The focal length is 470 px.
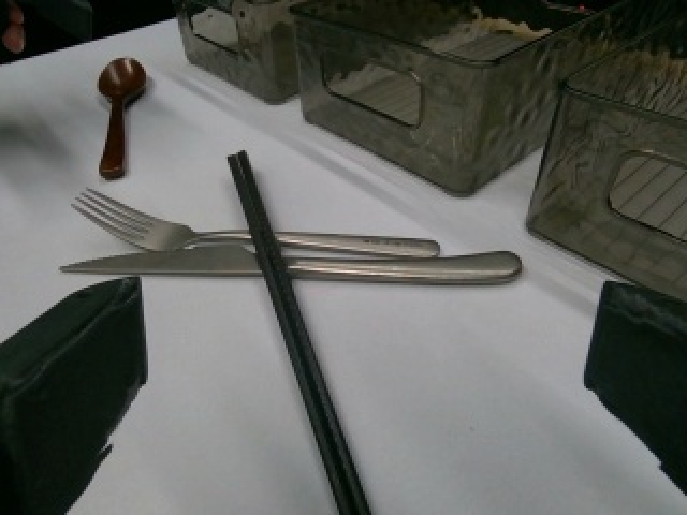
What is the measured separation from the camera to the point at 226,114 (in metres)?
0.362

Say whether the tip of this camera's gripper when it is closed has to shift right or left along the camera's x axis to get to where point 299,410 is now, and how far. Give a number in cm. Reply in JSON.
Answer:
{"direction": "left", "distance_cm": 1.9}

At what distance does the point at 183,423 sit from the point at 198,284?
7.4 centimetres

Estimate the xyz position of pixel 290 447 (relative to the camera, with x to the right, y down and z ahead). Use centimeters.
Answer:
(-1.9, 6.7, 16.4)

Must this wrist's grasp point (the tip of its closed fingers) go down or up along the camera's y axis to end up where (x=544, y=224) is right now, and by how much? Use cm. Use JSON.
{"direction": "up", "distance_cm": 2.3}

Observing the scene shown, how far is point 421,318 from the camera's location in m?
0.205

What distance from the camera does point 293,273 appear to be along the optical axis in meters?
0.226

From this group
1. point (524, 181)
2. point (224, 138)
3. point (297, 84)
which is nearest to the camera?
point (524, 181)

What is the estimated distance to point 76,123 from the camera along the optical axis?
366 mm

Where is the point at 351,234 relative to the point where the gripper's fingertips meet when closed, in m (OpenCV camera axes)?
(0.001, -0.018, 0.132)

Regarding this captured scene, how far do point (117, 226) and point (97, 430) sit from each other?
0.210 m

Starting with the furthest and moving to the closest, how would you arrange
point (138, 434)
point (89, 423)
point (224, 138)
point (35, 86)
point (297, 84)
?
point (35, 86)
point (297, 84)
point (224, 138)
point (138, 434)
point (89, 423)

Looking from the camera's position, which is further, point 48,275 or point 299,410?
point 48,275

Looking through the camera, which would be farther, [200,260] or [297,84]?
[297,84]

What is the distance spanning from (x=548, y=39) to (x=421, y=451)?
206mm

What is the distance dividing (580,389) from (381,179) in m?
0.158

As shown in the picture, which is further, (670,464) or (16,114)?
(16,114)

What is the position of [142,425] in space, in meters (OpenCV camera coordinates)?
(-0.076, 0.064, 0.172)

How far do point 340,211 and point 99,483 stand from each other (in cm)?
17.1

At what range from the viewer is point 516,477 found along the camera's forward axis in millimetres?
154

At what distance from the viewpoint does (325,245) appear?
0.787 ft

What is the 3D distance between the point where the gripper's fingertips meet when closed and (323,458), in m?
0.078

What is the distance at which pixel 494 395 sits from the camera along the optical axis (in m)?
0.176

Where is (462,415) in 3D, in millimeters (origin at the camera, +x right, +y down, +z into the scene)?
(43, 57, 171)

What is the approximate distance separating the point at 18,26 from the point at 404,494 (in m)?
0.369

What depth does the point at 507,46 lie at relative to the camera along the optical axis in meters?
0.432

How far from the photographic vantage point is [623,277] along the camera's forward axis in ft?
0.709
